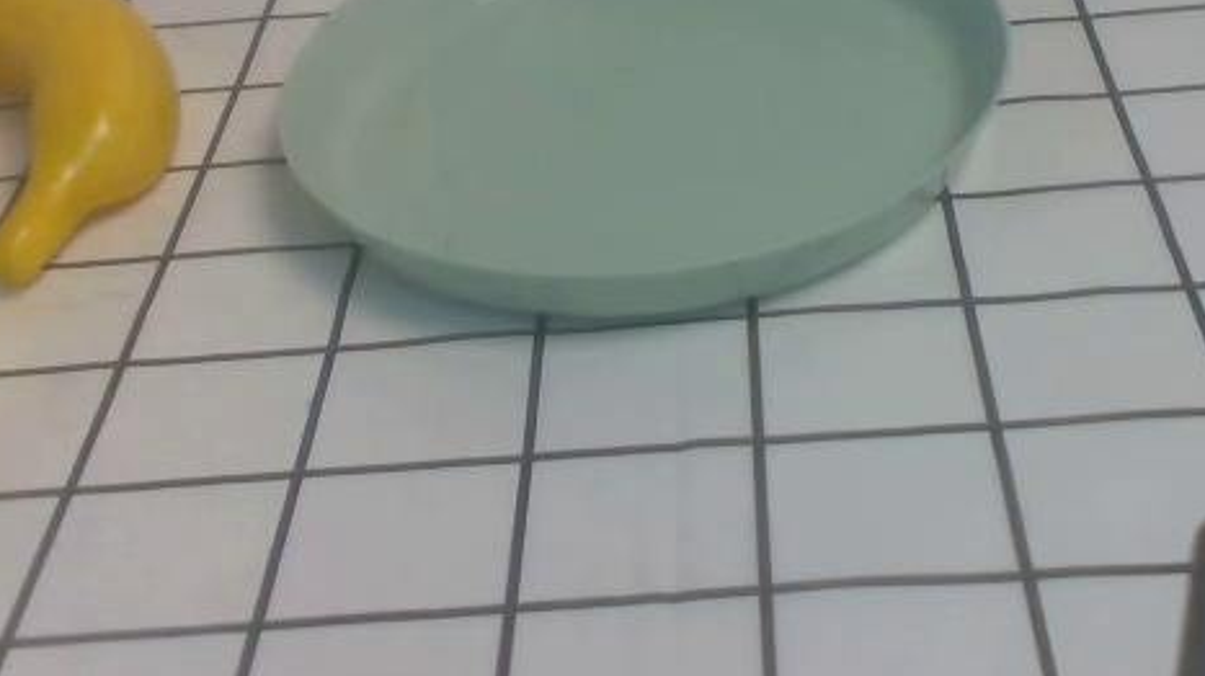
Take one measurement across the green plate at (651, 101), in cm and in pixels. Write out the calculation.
Real size ≈ 18.0 cm
Opposite edges: (282, 104), (989, 104)
Size in the image = 989 - 282 = 707 px
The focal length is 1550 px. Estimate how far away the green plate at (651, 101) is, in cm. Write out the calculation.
Depth = focal length · real size / size in the image = 1550 · 18.0 / 707 = 39.5 cm
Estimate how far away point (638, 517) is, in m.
0.302
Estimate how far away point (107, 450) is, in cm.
32.8
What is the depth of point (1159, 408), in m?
0.318
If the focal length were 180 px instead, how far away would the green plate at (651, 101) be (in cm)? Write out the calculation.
Depth = focal length · real size / size in the image = 180 · 18.0 / 707 = 4.6 cm
